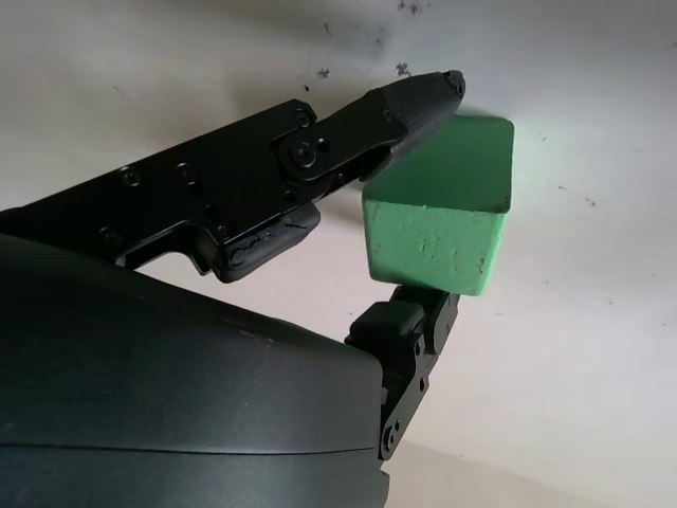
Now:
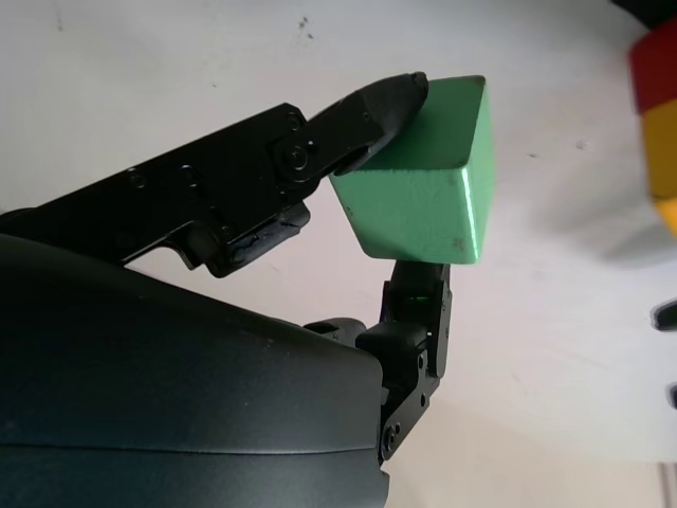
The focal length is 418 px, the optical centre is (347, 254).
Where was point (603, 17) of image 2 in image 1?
out of view
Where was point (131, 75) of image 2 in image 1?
hidden
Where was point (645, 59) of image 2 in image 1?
out of view
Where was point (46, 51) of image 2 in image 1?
hidden
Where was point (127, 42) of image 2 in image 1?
hidden
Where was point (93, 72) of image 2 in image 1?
hidden
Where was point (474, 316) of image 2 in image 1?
[616, 415]
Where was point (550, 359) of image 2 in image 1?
out of view
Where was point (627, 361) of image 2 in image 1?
out of view
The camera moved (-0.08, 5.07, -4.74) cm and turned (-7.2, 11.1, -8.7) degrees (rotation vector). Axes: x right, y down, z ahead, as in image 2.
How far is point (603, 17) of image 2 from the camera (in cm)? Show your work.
Same point in image 1: out of view, so can't triangulate
Estimated depth ~ 17.9 cm
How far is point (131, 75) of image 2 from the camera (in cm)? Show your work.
Same point in image 1: hidden, so can't triangulate
Estimated depth ~ 28.7 cm
